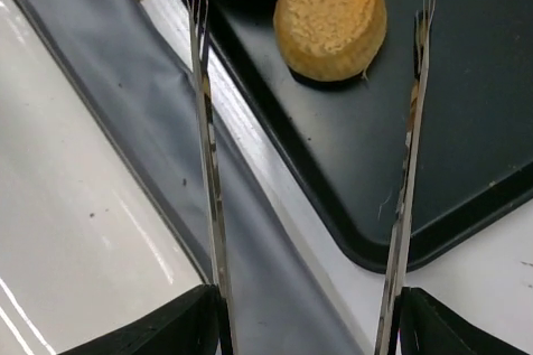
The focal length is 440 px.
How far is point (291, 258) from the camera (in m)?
0.27
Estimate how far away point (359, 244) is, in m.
0.28
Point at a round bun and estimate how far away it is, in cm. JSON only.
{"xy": [329, 18], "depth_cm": 23.6}
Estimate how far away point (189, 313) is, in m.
0.12
